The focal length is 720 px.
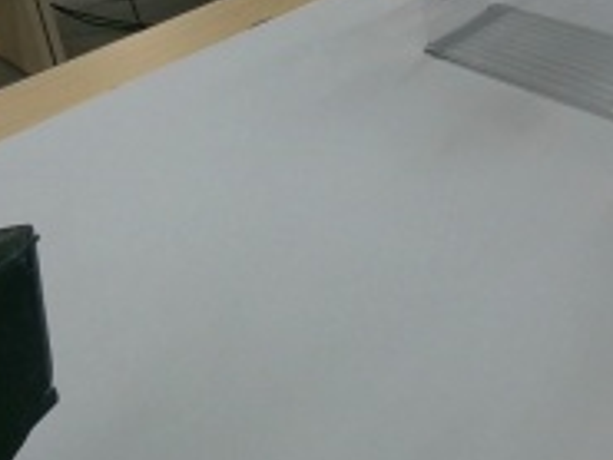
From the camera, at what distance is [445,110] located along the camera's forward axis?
0.402 meters

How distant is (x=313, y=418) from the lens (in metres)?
0.256

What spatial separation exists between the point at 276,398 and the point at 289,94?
216mm

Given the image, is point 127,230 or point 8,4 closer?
point 127,230

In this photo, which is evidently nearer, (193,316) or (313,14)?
(193,316)

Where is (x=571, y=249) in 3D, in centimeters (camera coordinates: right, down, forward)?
(11.7, 0.9, 31.2)

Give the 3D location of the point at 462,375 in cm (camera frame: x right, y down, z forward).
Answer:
(5.8, 5.3, 26.5)

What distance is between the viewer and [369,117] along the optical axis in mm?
402

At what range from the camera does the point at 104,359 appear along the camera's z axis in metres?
0.283

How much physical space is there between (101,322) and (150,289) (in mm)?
25

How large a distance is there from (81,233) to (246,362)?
0.115 meters

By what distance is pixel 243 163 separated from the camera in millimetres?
374

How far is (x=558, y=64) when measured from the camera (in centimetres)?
41.0

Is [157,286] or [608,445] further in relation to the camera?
[157,286]

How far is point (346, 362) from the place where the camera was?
0.274 metres

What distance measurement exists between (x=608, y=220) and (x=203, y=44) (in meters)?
0.318

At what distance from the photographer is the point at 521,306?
289mm

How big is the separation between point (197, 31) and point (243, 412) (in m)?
0.356

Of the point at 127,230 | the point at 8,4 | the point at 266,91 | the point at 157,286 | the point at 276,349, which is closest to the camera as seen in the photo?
the point at 276,349

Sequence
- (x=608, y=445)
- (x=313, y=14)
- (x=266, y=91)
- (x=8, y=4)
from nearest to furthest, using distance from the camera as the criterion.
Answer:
(x=608, y=445), (x=266, y=91), (x=313, y=14), (x=8, y=4)

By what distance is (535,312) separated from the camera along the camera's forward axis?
0.938ft

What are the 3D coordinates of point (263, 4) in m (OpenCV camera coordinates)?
(-0.033, -0.177, 0.559)

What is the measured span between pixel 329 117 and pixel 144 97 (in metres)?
0.115
